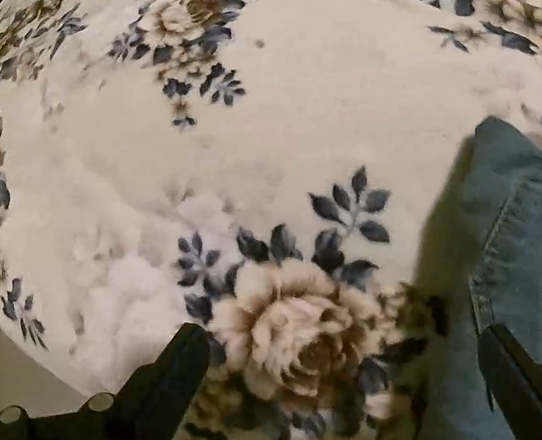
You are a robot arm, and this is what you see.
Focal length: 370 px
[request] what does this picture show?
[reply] it shows a cream floral fabric with a piece of blue denim on the right and dark gripper fingers at the bottom edge.
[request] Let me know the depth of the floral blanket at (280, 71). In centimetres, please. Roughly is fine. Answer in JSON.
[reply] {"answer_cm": 28}
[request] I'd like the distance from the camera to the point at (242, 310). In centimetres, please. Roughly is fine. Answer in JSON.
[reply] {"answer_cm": 23}
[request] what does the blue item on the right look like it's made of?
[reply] it looks like it's made of denim.
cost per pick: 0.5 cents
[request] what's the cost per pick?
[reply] 0.5 cents
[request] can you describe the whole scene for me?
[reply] a cream fabric printed with beige roses and dark blue-grey leaves fills most of the view. a blue denim item with visible stitching lies on the right side. two dark gripper fingers poke in from the bottom corners.
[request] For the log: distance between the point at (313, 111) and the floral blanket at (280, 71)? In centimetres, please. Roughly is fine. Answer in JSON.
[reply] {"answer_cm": 5}
